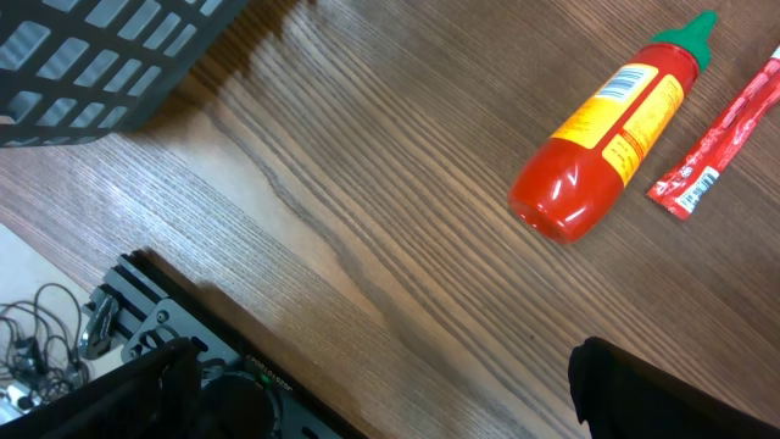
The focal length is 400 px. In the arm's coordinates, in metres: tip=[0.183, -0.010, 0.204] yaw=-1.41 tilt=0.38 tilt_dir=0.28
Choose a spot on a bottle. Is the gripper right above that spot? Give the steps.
Bottle: pixel (578, 172)
Where the gripper would land: (401, 240)
Gap right in the picture ≈ 0.112 m
Gap up in the picture ≈ 0.053 m
Picture right, in the arm's axes = (cos(yaw), sin(yaw)) = (cos(-1.41), sin(-1.41)) = (0.160, -0.987)
Picture up, in the arm's axes = (-sin(yaw), cos(yaw)) = (0.987, 0.160)
Move = gap right * picture right + gap up * picture up = 0.112 * (0.160, -0.987) + 0.053 * (0.987, 0.160) = (0.070, -0.102) m
Goal = tip + move = (0.183, -0.010) + (0.070, -0.102) = (0.253, -0.112) m
Length of the move = sqrt(0.070^2 + (-0.102)^2) = 0.124 m
Lined up (within 0.02 m)? 0.124 >= 0.02, so no
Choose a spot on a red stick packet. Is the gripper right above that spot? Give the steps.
Red stick packet: pixel (678, 190)
Where the gripper would land: (401, 240)
Gap right in the picture ≈ 0.203 m
Gap up in the picture ≈ 0.042 m
Picture right, in the arm's axes = (cos(yaw), sin(yaw)) = (cos(-1.41), sin(-1.41)) = (0.160, -0.987)
Picture up, in the arm's axes = (-sin(yaw), cos(yaw)) = (0.987, 0.160)
Move = gap right * picture right + gap up * picture up = 0.203 * (0.160, -0.987) + 0.042 * (0.987, 0.160) = (0.074, -0.194) m
Goal = tip + move = (0.183, -0.010) + (0.074, -0.194) = (0.257, -0.204) m
Length of the move = sqrt(0.074^2 + (-0.194)^2) = 0.208 m
Lined up (within 0.02 m)? 0.208 >= 0.02, so no
